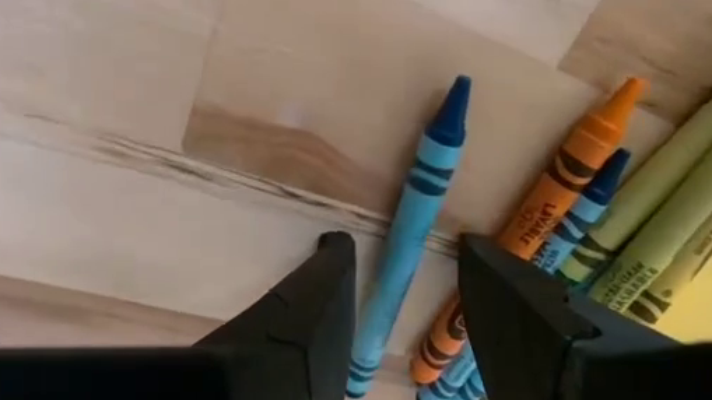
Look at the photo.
Suppose the orange crayon at pixel [591, 144] gets bumped rightward in the photo. Does that move it toward the centre?

no

On the horizontal interval spanning the centers of the green crayon at pixel [656, 179] and the blue crayon at pixel [438, 153], which end, right or left, is the green crayon at pixel [656, 179] at?

right

Seen from the camera, in which direction would pushing the green crayon at pixel [656, 179] sideways never bring it nearer to the blue crayon at pixel [438, 153]: left or right?

right

